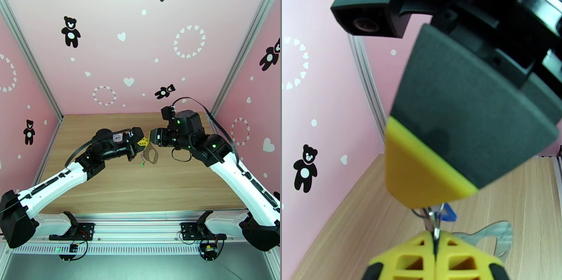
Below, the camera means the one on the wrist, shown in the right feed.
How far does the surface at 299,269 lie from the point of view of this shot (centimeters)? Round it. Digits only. 38
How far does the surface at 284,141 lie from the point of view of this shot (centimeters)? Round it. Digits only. 45
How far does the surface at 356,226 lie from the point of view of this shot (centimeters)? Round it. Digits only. 52
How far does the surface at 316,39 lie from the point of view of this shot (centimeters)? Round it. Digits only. 52
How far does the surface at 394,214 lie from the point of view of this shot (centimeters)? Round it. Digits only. 53
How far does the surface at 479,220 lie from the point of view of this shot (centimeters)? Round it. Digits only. 43
